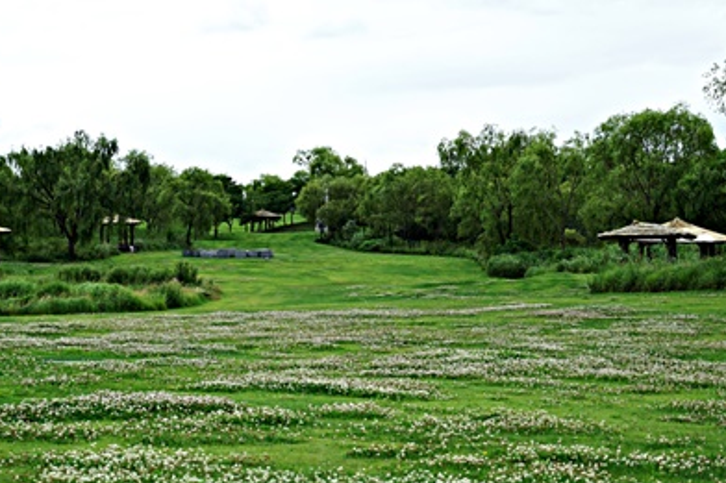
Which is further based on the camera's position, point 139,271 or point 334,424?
point 139,271

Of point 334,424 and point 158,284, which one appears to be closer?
point 334,424

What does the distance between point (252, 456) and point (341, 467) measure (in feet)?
4.63

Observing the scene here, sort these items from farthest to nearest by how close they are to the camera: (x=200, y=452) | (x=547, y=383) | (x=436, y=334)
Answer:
1. (x=436, y=334)
2. (x=547, y=383)
3. (x=200, y=452)

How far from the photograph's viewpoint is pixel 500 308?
41.5 meters

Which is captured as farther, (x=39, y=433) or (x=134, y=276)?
(x=134, y=276)

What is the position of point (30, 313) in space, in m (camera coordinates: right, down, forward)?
(-16.38, 3.57, 41.11)

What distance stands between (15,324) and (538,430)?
2488 cm

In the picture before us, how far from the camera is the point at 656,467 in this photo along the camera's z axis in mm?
12236

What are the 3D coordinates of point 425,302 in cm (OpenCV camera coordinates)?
(356, 353, 4839)

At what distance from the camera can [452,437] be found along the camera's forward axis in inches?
544

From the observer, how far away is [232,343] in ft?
90.8

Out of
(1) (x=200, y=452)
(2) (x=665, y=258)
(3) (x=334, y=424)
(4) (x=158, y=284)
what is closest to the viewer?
(1) (x=200, y=452)

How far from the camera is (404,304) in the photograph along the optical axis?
47.1 m

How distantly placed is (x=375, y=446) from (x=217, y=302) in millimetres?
39214

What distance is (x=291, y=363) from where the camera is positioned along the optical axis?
22.7m

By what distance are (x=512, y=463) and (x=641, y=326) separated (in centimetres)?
2136

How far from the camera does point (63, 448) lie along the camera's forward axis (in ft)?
40.7

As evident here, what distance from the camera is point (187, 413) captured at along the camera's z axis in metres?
15.3

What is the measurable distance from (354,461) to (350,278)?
202 ft

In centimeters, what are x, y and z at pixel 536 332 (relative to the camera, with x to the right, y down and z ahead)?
(636, 335, 3093)

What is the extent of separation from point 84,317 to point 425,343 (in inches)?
720

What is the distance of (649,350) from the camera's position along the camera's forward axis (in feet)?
83.1
